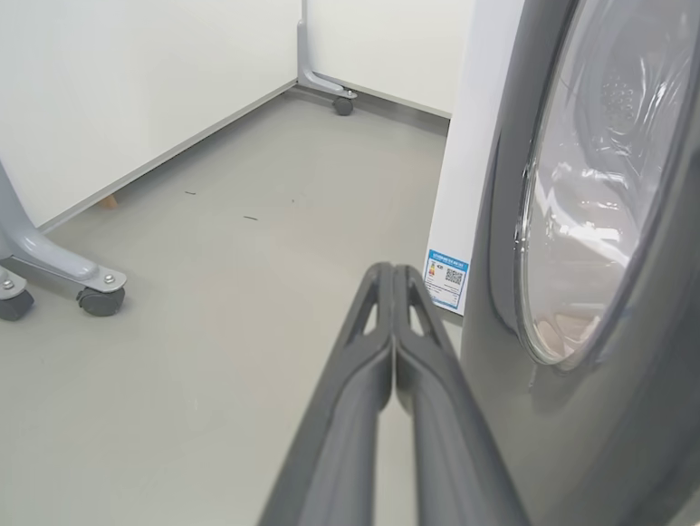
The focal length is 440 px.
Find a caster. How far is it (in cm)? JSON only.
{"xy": [100, 304], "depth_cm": 62.8}
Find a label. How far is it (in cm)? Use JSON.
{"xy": [446, 269], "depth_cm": 67.4}
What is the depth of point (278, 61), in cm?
115.9
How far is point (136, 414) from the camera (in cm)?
52.7
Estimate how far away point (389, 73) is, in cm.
116.4
